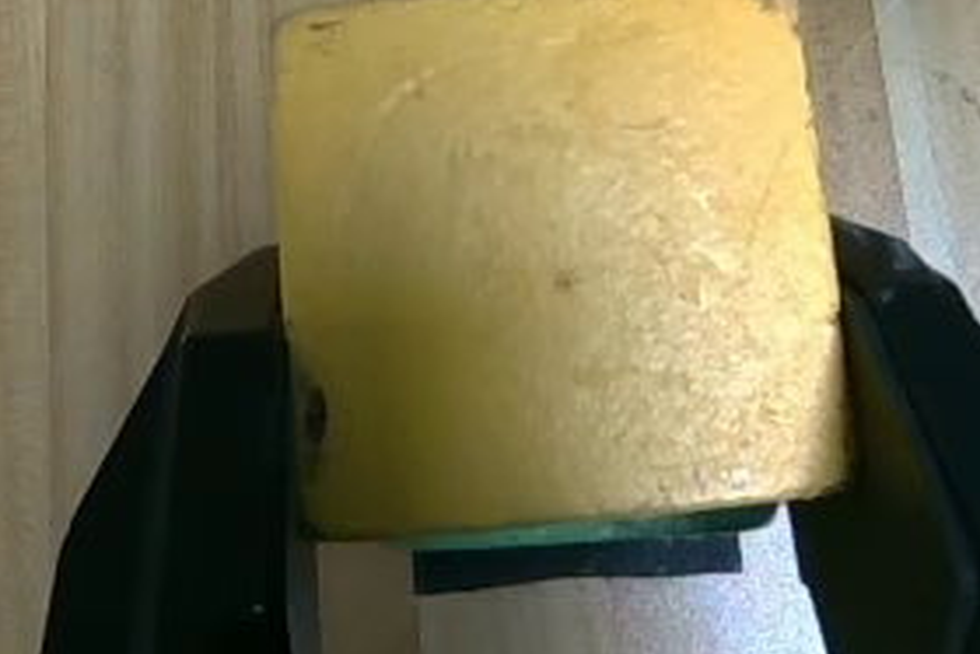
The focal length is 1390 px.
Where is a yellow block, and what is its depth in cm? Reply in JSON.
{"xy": [565, 285], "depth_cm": 10.3}
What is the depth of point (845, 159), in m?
0.218
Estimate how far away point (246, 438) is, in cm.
9.4
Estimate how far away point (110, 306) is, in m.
0.226
